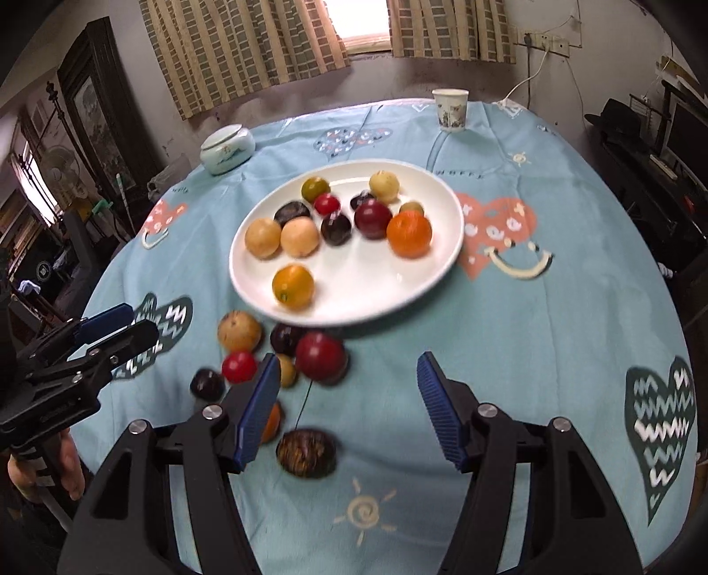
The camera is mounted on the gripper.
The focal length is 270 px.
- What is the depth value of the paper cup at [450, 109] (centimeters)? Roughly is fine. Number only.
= 41
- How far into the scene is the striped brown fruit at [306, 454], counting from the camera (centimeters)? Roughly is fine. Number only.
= 16
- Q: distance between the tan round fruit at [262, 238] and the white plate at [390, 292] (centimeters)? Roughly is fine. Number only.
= 15
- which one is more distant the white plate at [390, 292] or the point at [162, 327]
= point at [162, 327]
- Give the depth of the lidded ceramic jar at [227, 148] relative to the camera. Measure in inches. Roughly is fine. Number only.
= 20
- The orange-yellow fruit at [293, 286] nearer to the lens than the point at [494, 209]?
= yes
